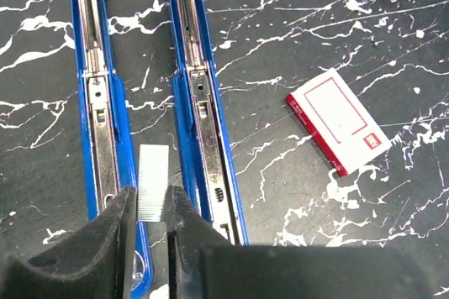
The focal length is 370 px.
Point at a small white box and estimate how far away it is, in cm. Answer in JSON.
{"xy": [351, 139], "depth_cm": 24.8}
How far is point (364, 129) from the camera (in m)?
0.25
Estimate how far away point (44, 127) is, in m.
0.26
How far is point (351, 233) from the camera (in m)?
0.24
